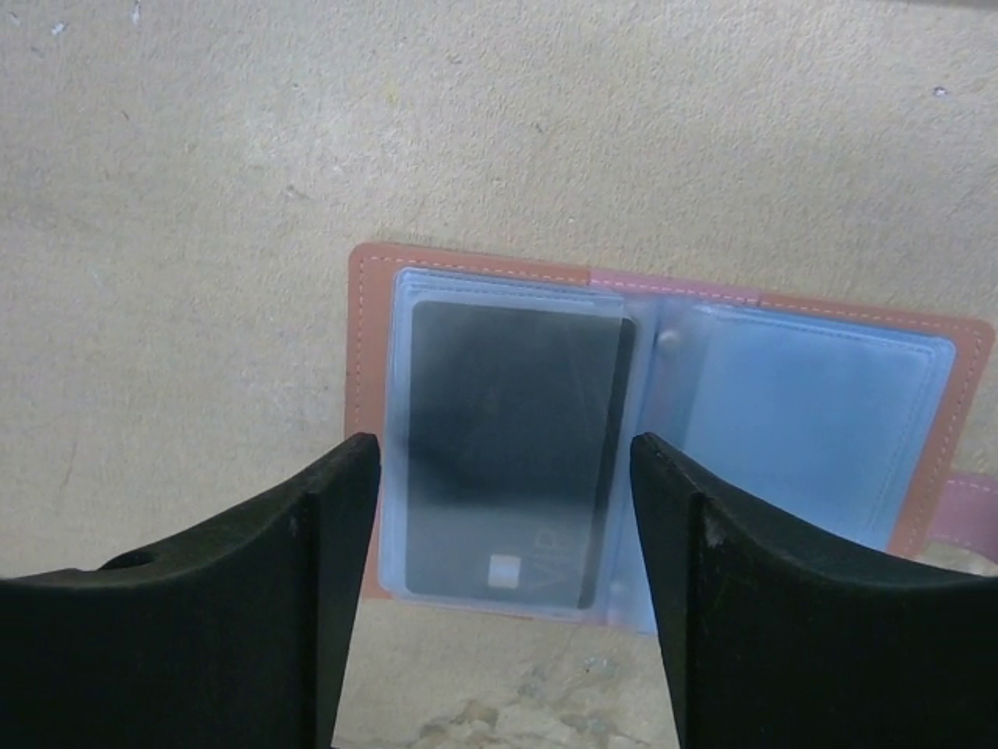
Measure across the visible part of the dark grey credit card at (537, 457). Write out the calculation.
True span ≈ 5.6 cm
Edge pixels: (406, 447), (614, 464)
Apparent span = √((614 - 406)² + (464 - 447)²) = 209 px
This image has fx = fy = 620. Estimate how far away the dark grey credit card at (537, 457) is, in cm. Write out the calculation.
Distance from the camera = focal length · true span / apparent span = 620 · 5.6 / 209 = 16.6 cm
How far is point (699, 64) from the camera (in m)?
0.136
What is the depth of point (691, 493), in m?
0.104
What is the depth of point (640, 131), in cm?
14.2
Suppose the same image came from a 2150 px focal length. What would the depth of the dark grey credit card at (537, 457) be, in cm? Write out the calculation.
Distance from the camera = focal length · true span / apparent span = 2150 · 5.6 / 209 = 57.6 cm
